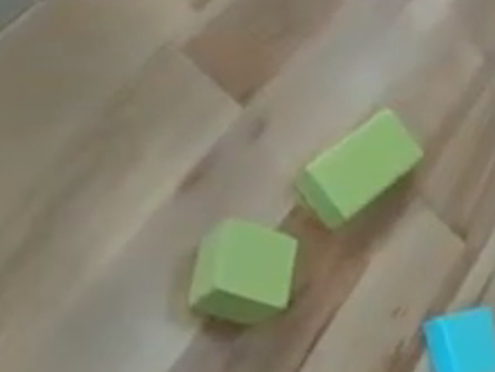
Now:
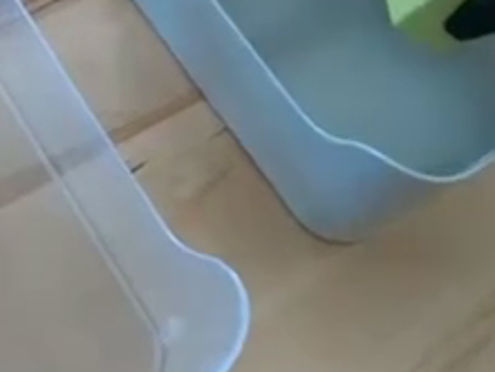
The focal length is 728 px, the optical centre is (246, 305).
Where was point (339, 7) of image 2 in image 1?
out of view
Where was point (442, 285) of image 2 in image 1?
[36, 119]
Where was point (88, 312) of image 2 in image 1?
out of view
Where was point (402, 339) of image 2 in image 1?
out of view
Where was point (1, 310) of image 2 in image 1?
out of view
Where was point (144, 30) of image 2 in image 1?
out of view
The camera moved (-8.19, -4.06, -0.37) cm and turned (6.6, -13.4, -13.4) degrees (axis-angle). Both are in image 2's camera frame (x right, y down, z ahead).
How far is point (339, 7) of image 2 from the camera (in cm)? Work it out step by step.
In image 1: out of view, so can't triangulate
Depth by eye: about 32.9 cm
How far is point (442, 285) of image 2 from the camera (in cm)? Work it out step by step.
In image 1: (36, 119)
Lens distortion: small
With the camera's turn undone = (36, 119) rotated by (-6.6, 13.4, 13.4) degrees = (249, 189)
Shift in x = 249 - 442 = -193 px
Pixels from centre = 249 - 246 = 3 px
Depth = (focal length * move right - pixels from centre * move ahead) / shift = (728 * (-8.19) - 3 * (-0.37)) / (-193) = (-5962.32 - (-1.11)) / (-193) = -5961.21 / (-193) = 30.9 cm
